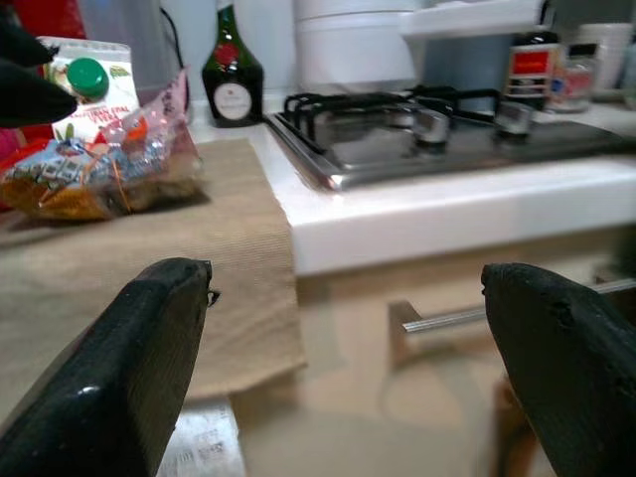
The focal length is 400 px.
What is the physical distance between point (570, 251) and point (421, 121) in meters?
0.154

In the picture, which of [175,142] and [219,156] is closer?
[175,142]

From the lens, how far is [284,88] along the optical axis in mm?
722

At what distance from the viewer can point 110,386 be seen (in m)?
0.056

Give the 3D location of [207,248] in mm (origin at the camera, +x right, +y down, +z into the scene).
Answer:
(-60, 7, 226)

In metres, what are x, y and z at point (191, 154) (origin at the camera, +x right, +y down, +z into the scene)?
(-0.076, -0.050, 0.246)

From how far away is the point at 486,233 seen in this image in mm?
273

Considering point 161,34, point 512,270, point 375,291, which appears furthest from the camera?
point 161,34

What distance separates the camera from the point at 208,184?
0.320 meters

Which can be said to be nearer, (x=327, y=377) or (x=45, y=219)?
(x=45, y=219)

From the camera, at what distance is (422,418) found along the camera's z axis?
34.4cm

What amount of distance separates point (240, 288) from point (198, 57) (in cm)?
56.9

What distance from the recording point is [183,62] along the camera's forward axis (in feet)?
2.192

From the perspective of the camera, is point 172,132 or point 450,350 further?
point 450,350

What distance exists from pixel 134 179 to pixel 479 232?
0.226 meters

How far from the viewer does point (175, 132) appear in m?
0.237

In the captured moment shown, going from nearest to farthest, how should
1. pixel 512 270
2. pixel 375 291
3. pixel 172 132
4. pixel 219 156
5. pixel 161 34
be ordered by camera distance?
pixel 512 270 → pixel 172 132 → pixel 375 291 → pixel 219 156 → pixel 161 34

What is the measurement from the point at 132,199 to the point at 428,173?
211 millimetres

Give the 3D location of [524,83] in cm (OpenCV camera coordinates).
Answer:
(31.4, -22.9, 59.4)

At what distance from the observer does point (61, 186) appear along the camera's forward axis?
23.2 centimetres

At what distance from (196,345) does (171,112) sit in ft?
0.610

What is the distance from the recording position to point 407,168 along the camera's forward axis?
0.992 feet

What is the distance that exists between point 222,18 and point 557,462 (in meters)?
0.678
